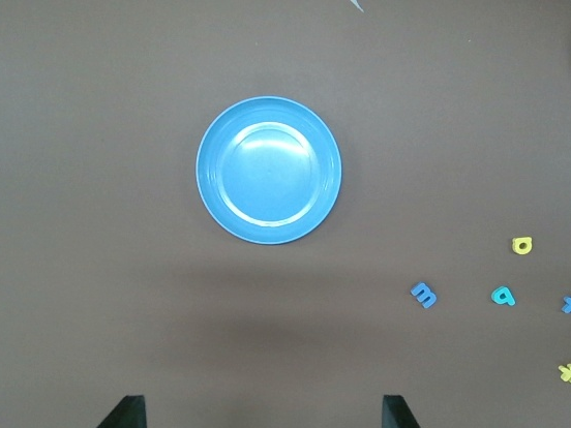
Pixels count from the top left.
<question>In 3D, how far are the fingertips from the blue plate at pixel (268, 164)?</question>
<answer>Around 17.1 inches to the blue plate at pixel (268, 164).</answer>
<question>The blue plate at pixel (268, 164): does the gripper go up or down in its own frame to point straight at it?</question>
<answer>To aim directly at the blue plate at pixel (268, 164), the end effector must shift, in its own frame, up.</answer>
